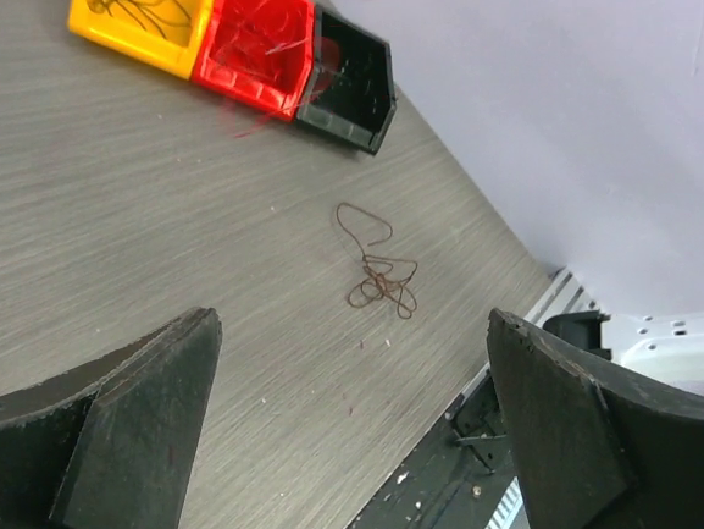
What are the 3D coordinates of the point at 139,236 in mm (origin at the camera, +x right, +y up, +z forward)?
(-191, 25, 435)

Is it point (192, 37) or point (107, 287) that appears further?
point (192, 37)

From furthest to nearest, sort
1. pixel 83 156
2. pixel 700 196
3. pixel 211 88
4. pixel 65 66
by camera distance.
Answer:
pixel 700 196, pixel 211 88, pixel 65 66, pixel 83 156

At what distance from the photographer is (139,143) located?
482 mm

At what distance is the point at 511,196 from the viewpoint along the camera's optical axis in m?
0.797

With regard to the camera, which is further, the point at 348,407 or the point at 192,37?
the point at 192,37

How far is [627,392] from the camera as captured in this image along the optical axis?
0.082m

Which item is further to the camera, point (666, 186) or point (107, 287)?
point (666, 186)

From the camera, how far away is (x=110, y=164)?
45.5 cm

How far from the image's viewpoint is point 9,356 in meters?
0.342

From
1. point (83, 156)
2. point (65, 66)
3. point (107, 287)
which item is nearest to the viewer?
point (107, 287)

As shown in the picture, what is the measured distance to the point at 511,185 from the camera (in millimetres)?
789

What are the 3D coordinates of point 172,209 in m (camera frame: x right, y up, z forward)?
(-0.173, 0.053, 0.465)

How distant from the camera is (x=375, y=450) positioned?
1.486 ft

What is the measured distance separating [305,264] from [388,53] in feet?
1.160

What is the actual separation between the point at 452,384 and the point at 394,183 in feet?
0.925

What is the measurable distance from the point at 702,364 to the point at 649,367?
1.57 inches

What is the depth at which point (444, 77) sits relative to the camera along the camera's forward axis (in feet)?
2.585

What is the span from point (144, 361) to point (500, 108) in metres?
0.755

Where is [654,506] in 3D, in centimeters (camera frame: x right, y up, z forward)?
(4.3, -3.5, 6.7)

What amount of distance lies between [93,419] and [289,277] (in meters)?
0.419

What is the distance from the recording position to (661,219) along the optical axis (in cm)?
67.1

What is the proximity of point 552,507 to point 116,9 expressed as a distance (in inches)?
25.08
